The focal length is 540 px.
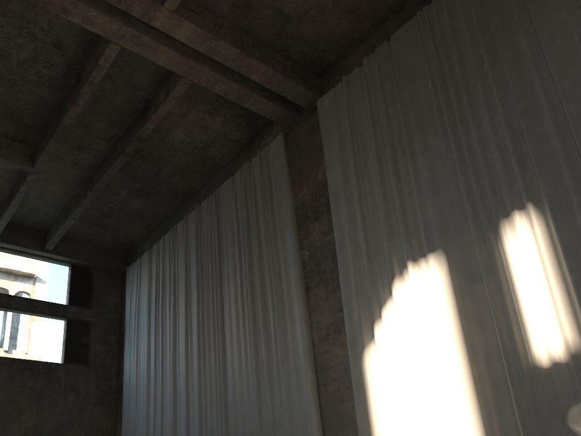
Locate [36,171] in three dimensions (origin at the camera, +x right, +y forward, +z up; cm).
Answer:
(-581, 1264, 105)

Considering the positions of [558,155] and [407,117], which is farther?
[407,117]

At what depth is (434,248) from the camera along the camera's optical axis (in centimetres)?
804

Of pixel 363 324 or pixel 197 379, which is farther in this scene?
pixel 197 379

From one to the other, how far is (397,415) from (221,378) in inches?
186

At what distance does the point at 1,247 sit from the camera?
14937mm

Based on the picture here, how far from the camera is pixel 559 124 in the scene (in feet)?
23.4

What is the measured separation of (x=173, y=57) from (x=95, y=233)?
7.73 m

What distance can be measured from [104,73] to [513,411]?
946cm

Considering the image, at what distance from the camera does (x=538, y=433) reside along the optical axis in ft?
19.8

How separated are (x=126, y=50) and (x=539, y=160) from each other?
24.9ft

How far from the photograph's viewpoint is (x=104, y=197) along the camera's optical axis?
14717mm

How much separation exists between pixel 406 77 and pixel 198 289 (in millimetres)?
6799

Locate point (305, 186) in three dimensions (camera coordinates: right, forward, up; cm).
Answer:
(29, 1117, 61)

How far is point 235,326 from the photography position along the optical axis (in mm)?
11370

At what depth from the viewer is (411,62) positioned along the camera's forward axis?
9.57 metres

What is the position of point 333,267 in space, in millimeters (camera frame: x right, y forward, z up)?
(779, 9826, -902)

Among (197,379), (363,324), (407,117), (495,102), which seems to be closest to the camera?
(495,102)

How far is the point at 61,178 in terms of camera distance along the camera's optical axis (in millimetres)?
13827

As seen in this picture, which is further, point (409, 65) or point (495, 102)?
point (409, 65)

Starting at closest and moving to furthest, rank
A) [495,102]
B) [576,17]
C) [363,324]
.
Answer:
[576,17], [495,102], [363,324]

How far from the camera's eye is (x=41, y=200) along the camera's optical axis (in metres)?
14.6

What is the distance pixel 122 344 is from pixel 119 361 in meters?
0.55
